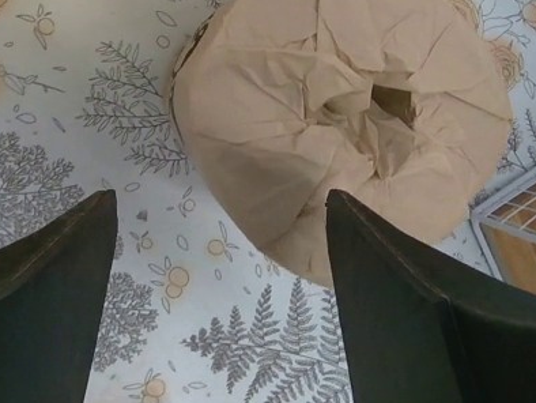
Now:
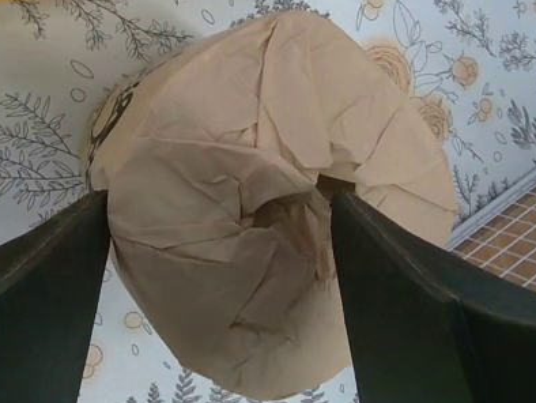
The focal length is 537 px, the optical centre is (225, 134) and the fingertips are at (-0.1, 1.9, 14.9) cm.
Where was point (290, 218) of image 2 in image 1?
[352, 127]
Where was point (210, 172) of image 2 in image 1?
[276, 76]
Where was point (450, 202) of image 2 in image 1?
[507, 113]
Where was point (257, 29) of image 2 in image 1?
out of view
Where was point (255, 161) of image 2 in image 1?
[315, 63]
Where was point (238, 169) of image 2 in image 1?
[301, 72]
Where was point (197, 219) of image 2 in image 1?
[267, 119]
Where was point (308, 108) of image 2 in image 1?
[361, 19]
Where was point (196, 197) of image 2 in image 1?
[265, 99]
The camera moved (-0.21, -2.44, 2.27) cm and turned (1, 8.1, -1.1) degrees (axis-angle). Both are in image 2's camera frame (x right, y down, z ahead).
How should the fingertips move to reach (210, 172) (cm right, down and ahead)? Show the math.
Match in image 1: (276, 76)
Lens distortion: small
Corrected for the turn = (276, 76) rotated by (-1, -8.1, 1.1) degrees = (201, 86)
Disparity in y = 86 − 172 = -86 px
Pixels from centre = 86 − 134 = -48 px
Depth = (focal length × move down − pixels from centre × move ahead) / disparity = (537 × (-2.44) − (-48) × 2.27) / (-86) = (-1310.28 − (-108.96)) / (-86) = -1201.32 / (-86) = 14.0 cm
Right of the camera = (x − centre x) × depth / focal length = (210 − 225) × 14.0 / 537 = -0.4 cm
Down from the camera = (y − centre y) × depth / focal length = (172 − 134) × 14.0 / 537 = 1.0 cm
Offset = (right, down, depth) − fingertips = (-0.4, 1.0, 14.0) − (-0.1, 1.9, 14.9) = (-0.3, -0.9, -0.9) cm
Would closing now pinch that exact spot? maybe
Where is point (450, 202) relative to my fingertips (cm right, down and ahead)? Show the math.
Match in image 1: (507, 113)
Lens distortion: small
Corrected for the turn = (507, 113) rotated by (-1, -8.1, 1.1) degrees = (416, 128)
Disparity in y = 128 − 202 = -74 px
Pixels from centre = 128 − 134 = -6 px
Depth = (focal length × move down − pixels from centre × move ahead) / disparity = (537 × (-2.44) − (-6) × 2.27) / (-74) = (-1310.28 − (-13.62)) / (-74) = -1296.66 / (-74) = 17.5 cm
Right of the camera = (x − centre x) × depth / focal length = (450 − 225) × 17.5 / 537 = 7.3 cm
Down from the camera = (y − centre y) × depth / focal length = (202 − 134) × 17.5 / 537 = 2.2 cm
Offset = (right, down, depth) − fingertips = (7.3, 2.2, 17.5) − (-0.1, 1.9, 14.9) = (7.4, 0.3, 2.6) cm
Would closing now pinch that exact spot? no
